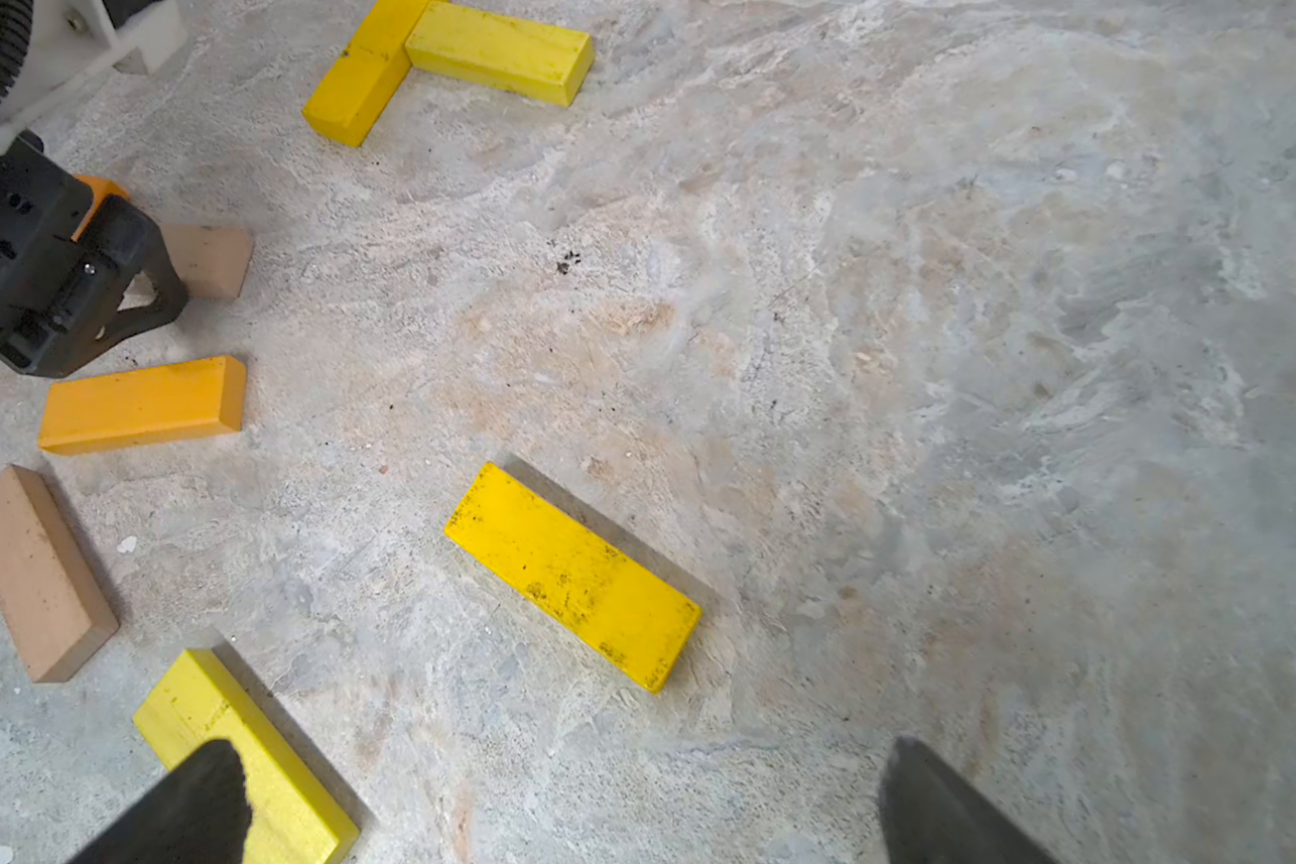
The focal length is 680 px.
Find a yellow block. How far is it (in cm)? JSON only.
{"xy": [550, 558], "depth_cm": 23.8}
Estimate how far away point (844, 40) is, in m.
0.300
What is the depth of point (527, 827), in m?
0.224
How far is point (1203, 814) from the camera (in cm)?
18.7
